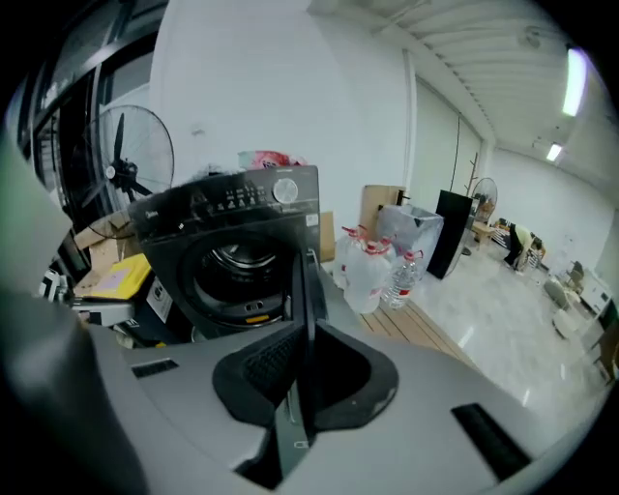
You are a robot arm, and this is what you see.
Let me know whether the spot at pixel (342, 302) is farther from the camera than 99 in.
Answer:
Nope
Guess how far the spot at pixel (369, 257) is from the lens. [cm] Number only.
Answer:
81.3
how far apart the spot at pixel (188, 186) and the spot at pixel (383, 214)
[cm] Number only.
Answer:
148.3
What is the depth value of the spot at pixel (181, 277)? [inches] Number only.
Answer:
15.1
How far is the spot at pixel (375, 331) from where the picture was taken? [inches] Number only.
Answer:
33.6
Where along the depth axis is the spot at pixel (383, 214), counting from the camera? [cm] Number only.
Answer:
133.9
